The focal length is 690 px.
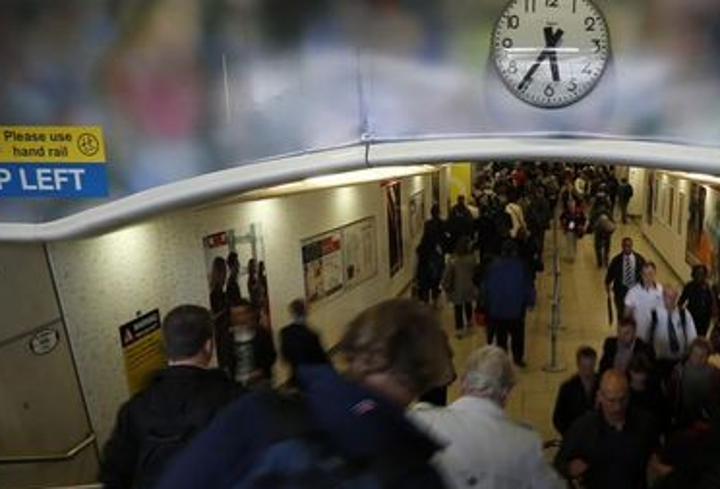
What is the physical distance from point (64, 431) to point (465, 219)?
279 inches

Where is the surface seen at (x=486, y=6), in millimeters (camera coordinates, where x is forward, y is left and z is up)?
(4386, -806, 1485)

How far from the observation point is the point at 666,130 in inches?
166

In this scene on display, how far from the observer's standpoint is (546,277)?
44.7ft

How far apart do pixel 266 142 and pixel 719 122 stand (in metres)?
2.91

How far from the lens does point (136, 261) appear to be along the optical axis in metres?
6.50

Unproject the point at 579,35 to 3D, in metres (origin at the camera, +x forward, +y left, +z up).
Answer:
(4.26, -1.37, 1.30)

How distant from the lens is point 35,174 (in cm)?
505

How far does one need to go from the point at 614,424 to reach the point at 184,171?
125 inches

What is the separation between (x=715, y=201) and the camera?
1046 cm

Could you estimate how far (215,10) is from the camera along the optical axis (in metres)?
4.70

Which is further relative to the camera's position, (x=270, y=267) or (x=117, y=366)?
(x=270, y=267)

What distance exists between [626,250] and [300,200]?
4.09 metres

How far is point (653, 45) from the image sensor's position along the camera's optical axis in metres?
4.17

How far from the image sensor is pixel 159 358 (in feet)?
22.5

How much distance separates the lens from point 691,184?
1192cm

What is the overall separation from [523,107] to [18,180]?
11.0 feet

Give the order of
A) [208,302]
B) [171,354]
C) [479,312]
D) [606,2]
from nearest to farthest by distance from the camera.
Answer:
[171,354] → [606,2] → [208,302] → [479,312]

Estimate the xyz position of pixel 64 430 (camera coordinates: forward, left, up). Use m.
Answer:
(5.63, 2.19, -1.42)

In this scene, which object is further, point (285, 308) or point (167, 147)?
point (285, 308)

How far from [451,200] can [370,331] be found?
17.3 metres

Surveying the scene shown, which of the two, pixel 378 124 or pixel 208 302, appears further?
pixel 208 302

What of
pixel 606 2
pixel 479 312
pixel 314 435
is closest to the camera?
pixel 314 435
